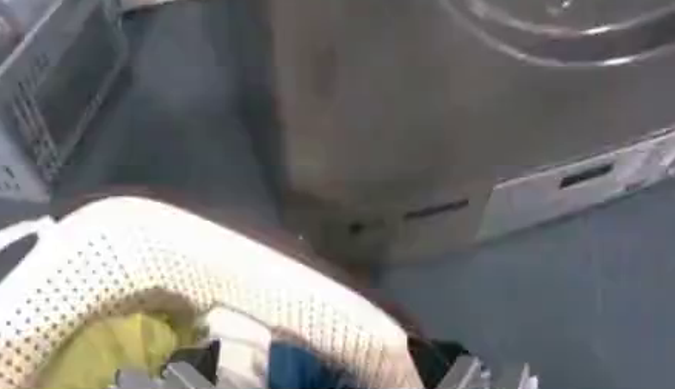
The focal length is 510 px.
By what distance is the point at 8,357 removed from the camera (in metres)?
0.432

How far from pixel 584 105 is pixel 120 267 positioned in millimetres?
506

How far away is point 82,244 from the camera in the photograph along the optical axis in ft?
1.532

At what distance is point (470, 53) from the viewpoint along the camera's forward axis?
0.442 m

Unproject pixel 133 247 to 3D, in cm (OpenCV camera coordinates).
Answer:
(-20.4, 5.3, 48.8)

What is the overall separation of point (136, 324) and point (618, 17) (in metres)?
0.527

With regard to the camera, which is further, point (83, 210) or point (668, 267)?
point (668, 267)

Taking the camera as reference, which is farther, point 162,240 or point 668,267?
point 668,267

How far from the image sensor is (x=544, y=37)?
461 mm

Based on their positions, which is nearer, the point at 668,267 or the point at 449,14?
the point at 449,14

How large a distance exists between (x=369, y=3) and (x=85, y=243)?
0.334 metres

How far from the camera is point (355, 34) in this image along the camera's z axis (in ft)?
1.287

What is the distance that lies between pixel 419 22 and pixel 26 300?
418 millimetres

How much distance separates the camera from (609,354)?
0.605 metres

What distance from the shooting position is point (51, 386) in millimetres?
447

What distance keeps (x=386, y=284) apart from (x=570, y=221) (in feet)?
0.911

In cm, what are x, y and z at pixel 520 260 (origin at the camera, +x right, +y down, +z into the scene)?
(23.9, 8.8, 69.0)

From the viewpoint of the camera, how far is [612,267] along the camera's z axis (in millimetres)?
679

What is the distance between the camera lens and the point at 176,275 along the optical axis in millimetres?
502

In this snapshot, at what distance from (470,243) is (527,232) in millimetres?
86

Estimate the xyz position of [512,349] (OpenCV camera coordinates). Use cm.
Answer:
(20.5, 18.4, 60.8)
